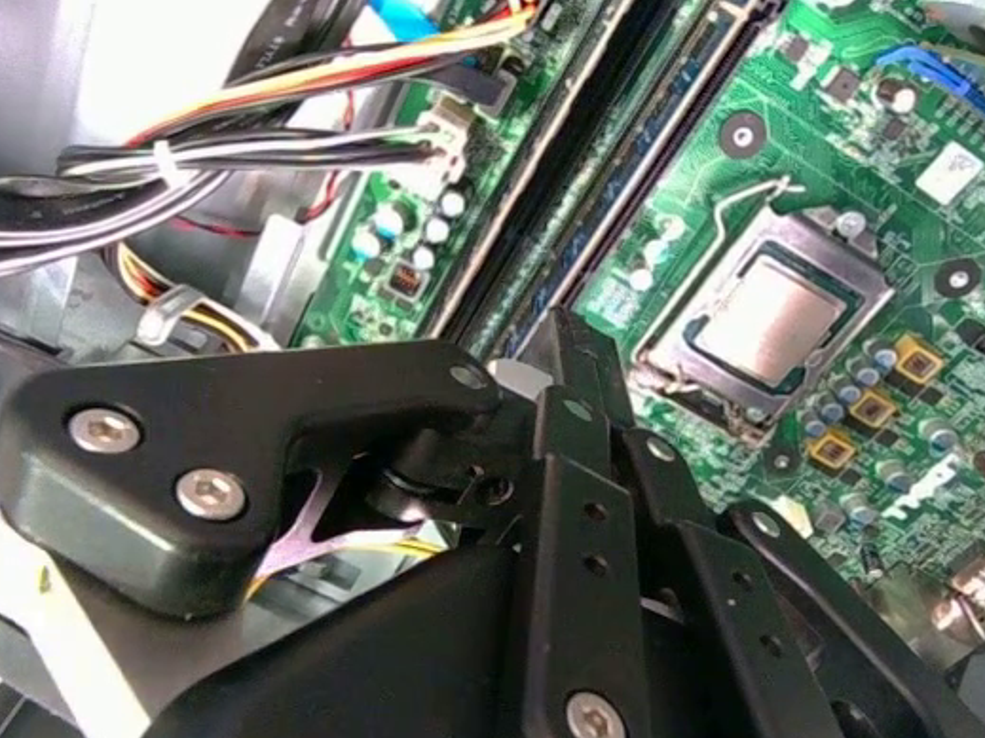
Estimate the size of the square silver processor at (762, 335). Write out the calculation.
Physical span ≈ 3.2 cm
Opposite edges: (740, 371), (800, 276)
Apparent span = √((800 − 740)² + (371 − 276)²) = 112 px
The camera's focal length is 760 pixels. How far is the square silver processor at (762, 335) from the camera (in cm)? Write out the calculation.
Depth = focal length × physical span / apparent span = 760 × 3.2 / 112 = 21.7 cm
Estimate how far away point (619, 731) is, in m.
0.07
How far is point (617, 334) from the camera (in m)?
0.23
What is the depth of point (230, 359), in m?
0.09
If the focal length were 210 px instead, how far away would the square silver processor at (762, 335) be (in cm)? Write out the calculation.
Depth = focal length × physical span / apparent span = 210 × 3.2 / 112 = 6.0 cm
